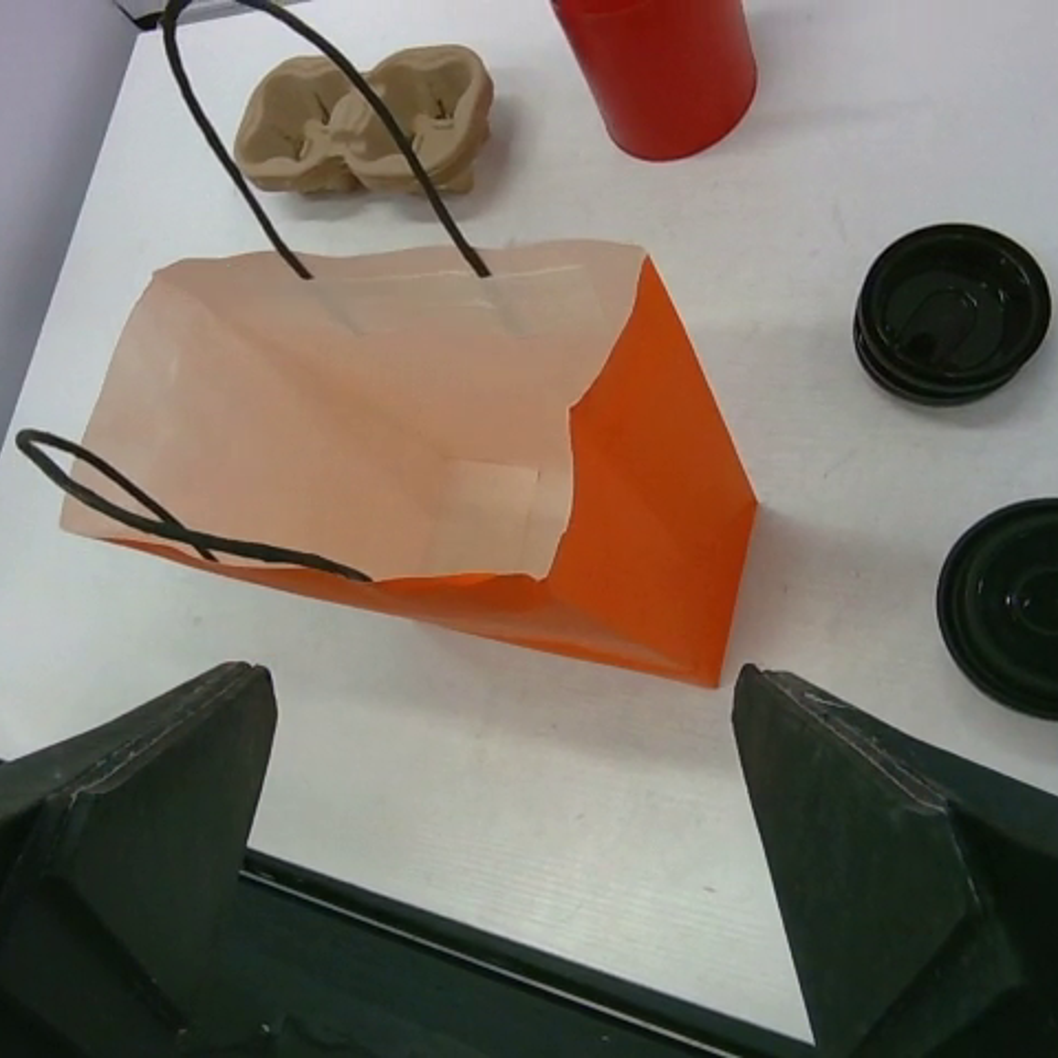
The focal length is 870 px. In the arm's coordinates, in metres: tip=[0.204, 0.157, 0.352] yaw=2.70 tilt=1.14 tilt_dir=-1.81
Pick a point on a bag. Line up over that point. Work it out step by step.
Bag: pixel (492, 435)
Spot straight below the gripper: (755, 701)
Error right in the image ≈ -0.125 m
Error up in the image ≈ 0.145 m
Image right, in the arm's axes = (cos(yaw), sin(yaw)) = (cos(2.70), sin(2.70)) = (-0.904, 0.427)
Image up, in the arm's axes = (-sin(yaw), cos(yaw)) = (-0.427, -0.904)
Move = error right × image right + error up × image up = -0.125 × (-0.904, 0.427) + 0.145 × (-0.427, -0.904) = (0.051, -0.184) m
New position = tip + move = (0.204, 0.157) + (0.051, -0.184) = (0.255, -0.027) m
Length of the move = √(0.051² + (-0.184)²) = 0.191 m
Lined up before the move (within 0.02 m)? 0.191 ≥ 0.02, so no
